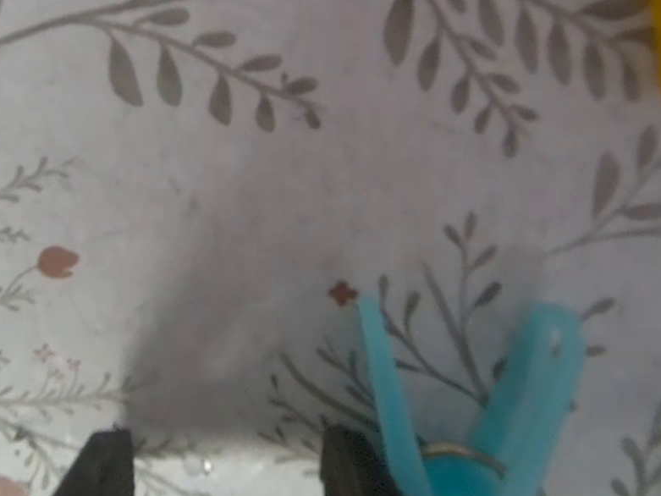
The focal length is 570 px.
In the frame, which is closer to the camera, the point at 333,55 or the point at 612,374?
the point at 333,55

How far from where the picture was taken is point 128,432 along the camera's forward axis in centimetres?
10.3

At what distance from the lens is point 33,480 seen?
0.105 metres

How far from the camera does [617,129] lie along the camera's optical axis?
0.299ft

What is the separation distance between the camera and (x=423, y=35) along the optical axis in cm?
8.4

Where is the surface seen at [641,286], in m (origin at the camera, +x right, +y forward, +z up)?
(0.046, 0.100, -0.004)

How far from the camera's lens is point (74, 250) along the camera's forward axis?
3.60 inches

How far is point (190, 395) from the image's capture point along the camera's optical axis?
3.99 inches

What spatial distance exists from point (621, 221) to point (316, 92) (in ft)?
0.161

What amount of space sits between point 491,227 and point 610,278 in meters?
0.019

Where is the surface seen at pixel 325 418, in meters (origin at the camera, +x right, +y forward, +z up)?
(-0.002, 0.104, -0.026)

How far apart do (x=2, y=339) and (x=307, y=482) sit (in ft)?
0.192

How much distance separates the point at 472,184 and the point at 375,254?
18 mm

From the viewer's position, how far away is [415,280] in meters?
0.097

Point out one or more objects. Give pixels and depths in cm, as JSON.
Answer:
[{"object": "teal peg", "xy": [464, 483], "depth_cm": 10.4}]

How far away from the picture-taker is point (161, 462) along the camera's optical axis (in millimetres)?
105
